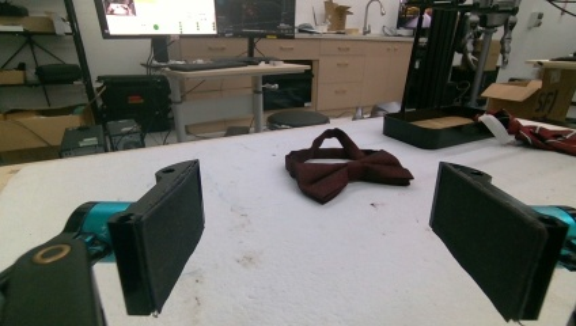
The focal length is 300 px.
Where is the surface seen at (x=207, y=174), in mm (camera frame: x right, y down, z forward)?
(-88, 13, 322)

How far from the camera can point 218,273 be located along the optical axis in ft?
0.609

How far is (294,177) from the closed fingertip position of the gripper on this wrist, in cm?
20.1

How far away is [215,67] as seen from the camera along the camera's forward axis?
1488mm

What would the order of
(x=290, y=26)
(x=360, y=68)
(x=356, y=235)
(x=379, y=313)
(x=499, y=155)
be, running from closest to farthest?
(x=379, y=313) < (x=356, y=235) < (x=499, y=155) < (x=290, y=26) < (x=360, y=68)

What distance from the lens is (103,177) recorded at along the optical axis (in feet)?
1.033

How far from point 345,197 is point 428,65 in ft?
10.909

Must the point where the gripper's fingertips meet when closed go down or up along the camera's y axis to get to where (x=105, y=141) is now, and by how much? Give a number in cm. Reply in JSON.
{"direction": "up", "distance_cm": 10.4}

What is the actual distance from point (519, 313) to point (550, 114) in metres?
2.607

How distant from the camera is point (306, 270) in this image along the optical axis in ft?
0.620

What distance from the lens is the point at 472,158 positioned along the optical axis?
378 mm

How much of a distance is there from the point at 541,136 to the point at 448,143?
0.152 meters

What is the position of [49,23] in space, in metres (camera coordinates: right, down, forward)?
(-1.753, -1.023, 2.151)

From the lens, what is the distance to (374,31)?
3.257 m

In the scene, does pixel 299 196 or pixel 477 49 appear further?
pixel 477 49

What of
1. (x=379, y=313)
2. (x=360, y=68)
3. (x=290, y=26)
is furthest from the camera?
(x=360, y=68)

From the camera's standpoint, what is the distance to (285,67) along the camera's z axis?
1.664m

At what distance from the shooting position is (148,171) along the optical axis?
328 millimetres

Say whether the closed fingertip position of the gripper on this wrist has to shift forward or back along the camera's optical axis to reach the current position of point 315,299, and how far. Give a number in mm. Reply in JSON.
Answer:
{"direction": "forward", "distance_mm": 54}

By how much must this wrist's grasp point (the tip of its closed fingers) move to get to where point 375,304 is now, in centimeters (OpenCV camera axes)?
(3.9, 7.2, 5.1)

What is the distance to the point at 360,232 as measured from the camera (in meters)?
0.227

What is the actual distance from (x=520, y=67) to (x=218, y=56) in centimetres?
356.8

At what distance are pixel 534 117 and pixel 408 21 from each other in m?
1.836

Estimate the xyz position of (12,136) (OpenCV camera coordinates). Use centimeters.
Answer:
(-180.2, -17.3, 191.6)

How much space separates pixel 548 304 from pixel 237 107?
2.007m

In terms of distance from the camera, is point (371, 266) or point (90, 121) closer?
point (371, 266)
